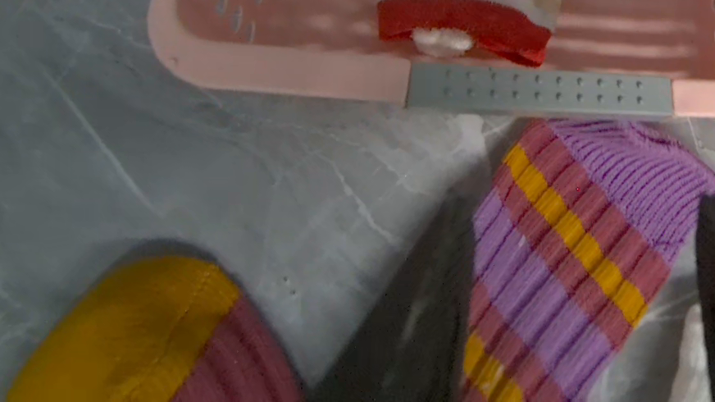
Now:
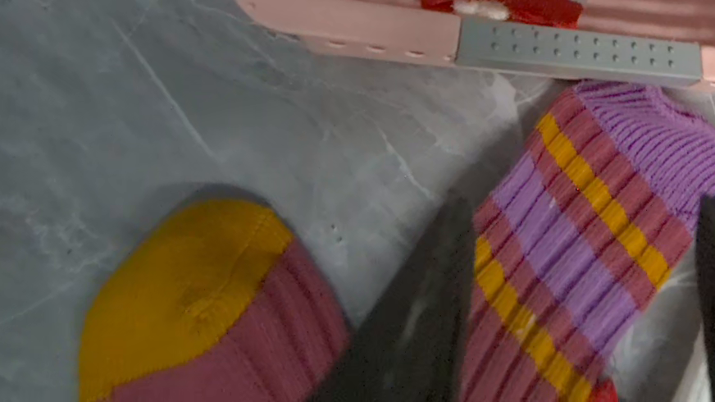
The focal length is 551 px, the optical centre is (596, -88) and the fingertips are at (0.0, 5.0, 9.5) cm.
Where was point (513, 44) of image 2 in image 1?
[468, 88]
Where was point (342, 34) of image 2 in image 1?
[277, 87]
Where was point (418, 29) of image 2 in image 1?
[363, 77]
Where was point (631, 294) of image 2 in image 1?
[606, 334]
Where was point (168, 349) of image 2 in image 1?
out of view
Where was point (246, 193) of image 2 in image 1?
[189, 247]
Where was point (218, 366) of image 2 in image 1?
out of view
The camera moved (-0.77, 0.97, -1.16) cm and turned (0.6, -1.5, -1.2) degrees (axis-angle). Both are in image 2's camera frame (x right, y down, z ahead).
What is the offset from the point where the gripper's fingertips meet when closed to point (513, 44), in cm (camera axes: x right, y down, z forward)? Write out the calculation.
In image 1: (468, 88)
Lens distortion: small
Corrected for the turn = (468, 88) rotated by (-0.6, 1.5, 1.2) degrees = (479, 91)
Parallax in y = 91 - 44 = 47 px
Pixels from centre = 91 - (-88) = 179 px
Depth = (focal length × move down - pixels from centre × move ahead) / parallax = (551 × 0.97 - 179 × (-1.16)) / 47 = (534.47 - (-207.64)) / 47 = 742.11 / 47 = 15.8 cm
Right of the camera ≈ -2.4 cm
Down from the camera ≈ 3.5 cm
From the fingertips = (right, down, depth) - fingertips = (-2.4, 3.5, 15.8) - (0.0, 5.0, 9.5) = (-2.4, -1.5, 6.3) cm
Between the fingers? no
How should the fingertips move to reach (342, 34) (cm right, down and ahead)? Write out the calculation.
In image 1: (277, 87)
Lens distortion: small
Corrected for the turn = (277, 87) rotated by (-0.6, 1.5, 1.2) degrees = (291, 84)
Parallax in x = 291 - 342 = -51 px
Pixels from centre = 291 - 596 = -305 px
Depth = (focal length × move right - pixels from centre × move ahead) / parallax = (551 × (-0.77) - (-305) × (-1.16)) / (-51) = (-424.27 - 353.8) / (-51) = -778.07 / (-51) = 15.3 cm
Right of the camera ≈ -7.0 cm
Down from the camera ≈ 3.2 cm
From the fingertips = (right, down, depth) - fingertips = (-7.0, 3.2, 15.3) - (0.0, 5.0, 9.5) = (-7.0, -1.8, 5.8) cm
Between the fingers? no
